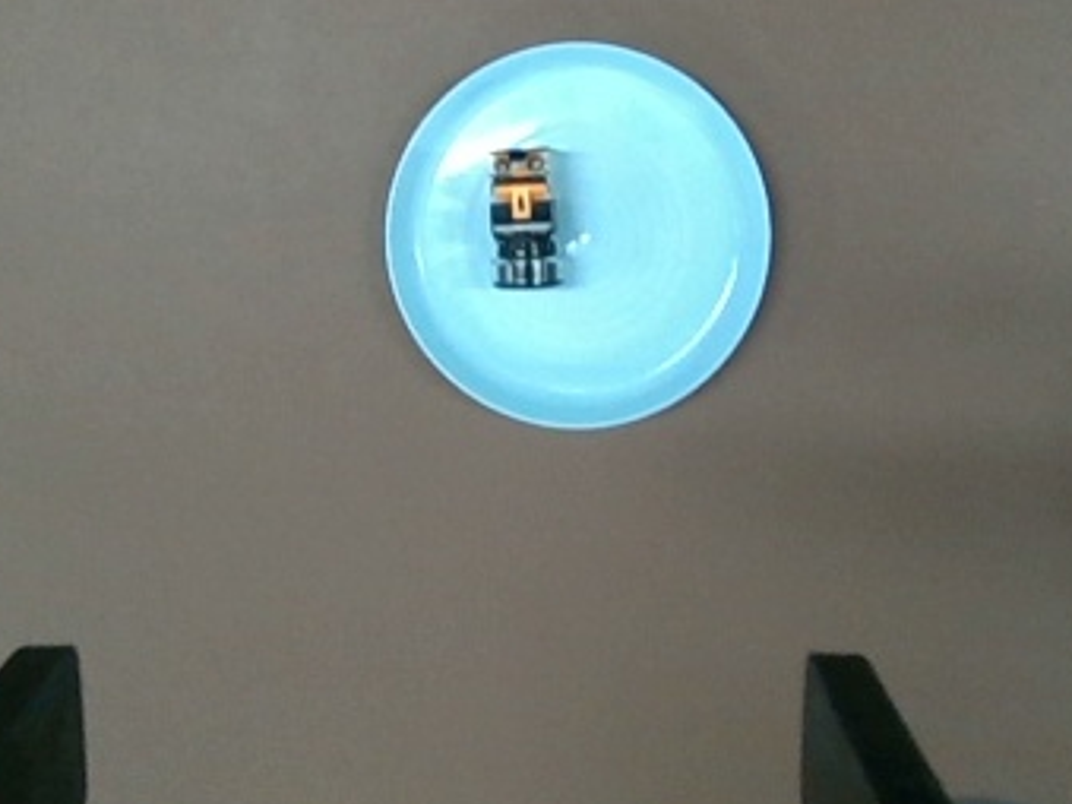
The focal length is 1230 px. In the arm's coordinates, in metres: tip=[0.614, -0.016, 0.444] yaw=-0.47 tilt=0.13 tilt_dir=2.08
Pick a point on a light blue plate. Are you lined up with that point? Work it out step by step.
Light blue plate: at (653, 166)
Going straight down, the gripper lands at: (598, 368)
Offset right in the image ≈ 0.028 m
Offset up in the image ≈ 0.097 m
Image right, in the arm's axes = (cos(yaw), sin(yaw)) = (cos(-0.47), sin(-0.47)) = (0.892, -0.453)
Image up, in the arm's axes = (-sin(yaw), cos(yaw)) = (0.453, 0.892)
Move = offset right × image right + offset up × image up = 0.028 × (0.892, -0.453) + 0.097 × (0.453, 0.892) = (0.069, 0.074) m
Goal = tip + move = (0.614, -0.016) + (0.069, 0.074) = (0.683, 0.058) m
Length of the move = √(0.069² + 0.074²) = 0.101 m
Lined up (within 0.02 m)? 0.101 ≥ 0.02, so no
